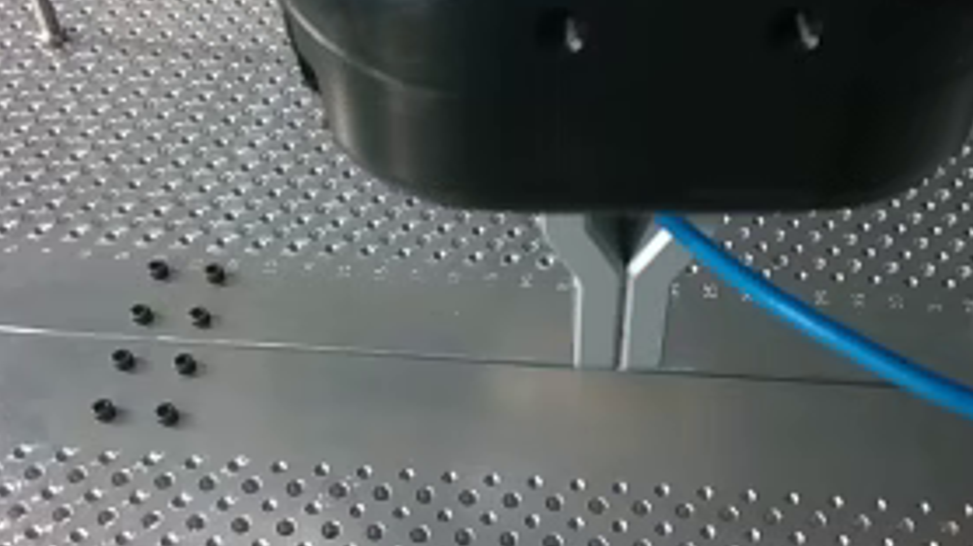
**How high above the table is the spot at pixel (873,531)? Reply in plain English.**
The spot at pixel (873,531) is 0.000 m above the table.

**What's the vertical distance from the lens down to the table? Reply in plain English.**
The lens's height over the table is 0.436 m.

